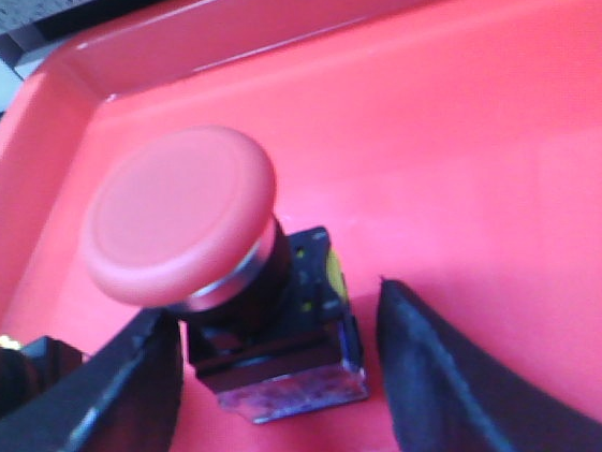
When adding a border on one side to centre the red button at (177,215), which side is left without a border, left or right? right
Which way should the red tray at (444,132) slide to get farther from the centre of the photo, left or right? right
